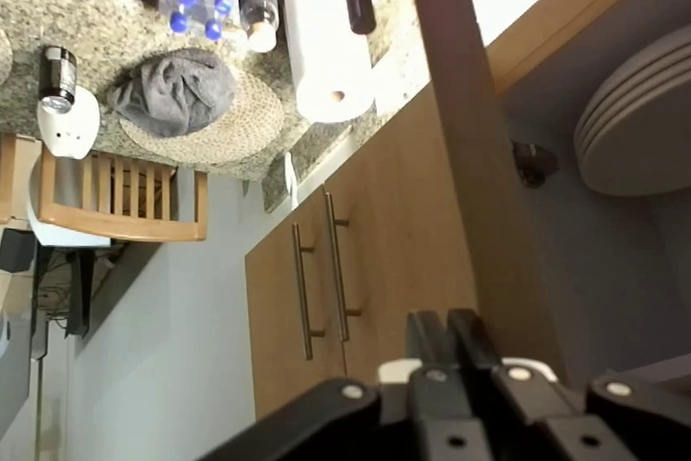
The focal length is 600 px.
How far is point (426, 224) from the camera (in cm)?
65.7
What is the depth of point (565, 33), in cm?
54.6
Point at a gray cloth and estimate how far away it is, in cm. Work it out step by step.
Position in the image: (179, 89)
Opposite edges: (150, 58), (197, 131)
Size in the image = sqrt((197 - 150)**2 + (131 - 58)**2) = 87 px
Physical size ~ 18.6 cm
Depth = focal length * physical size / size in the image = 600 * 18.6 / 87 = 128.3 cm
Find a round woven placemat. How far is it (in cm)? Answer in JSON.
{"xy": [259, 118], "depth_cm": 144.5}
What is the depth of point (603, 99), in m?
0.562
